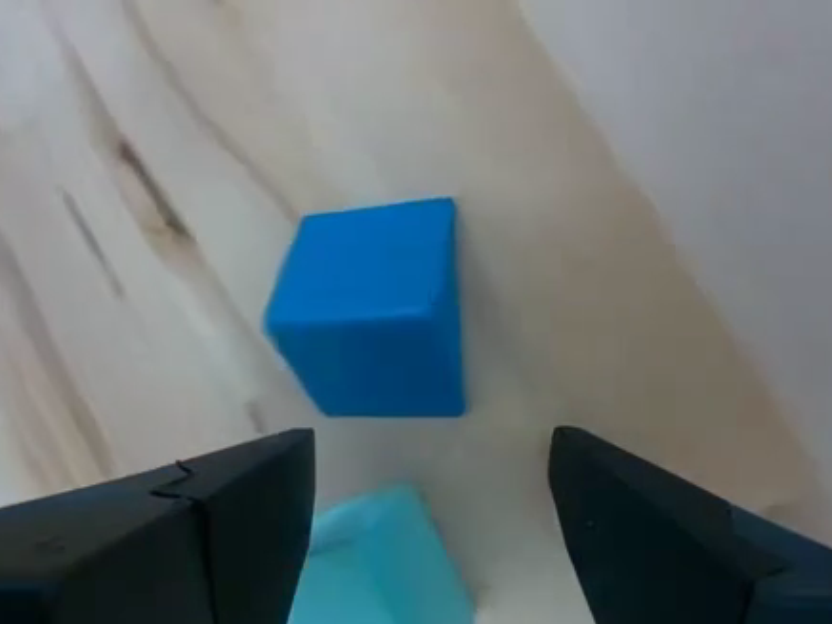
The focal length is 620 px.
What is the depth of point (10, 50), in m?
0.144
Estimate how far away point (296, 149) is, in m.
0.122
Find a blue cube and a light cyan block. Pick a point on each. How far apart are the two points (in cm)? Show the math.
Blue cube: at (374, 310), depth ≈ 9.8 cm
Light cyan block: at (374, 582), depth ≈ 9.9 cm
Difference in the image plane ≈ 4.4 cm
Depth difference = 9.9 - 9.8 = 0.1 cm
Distance = sqrt(difference in the image plane^2 + depth difference^2) = sqrt(4.4^2 + 0.1^2) = 4.4 cm
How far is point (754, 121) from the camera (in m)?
0.095
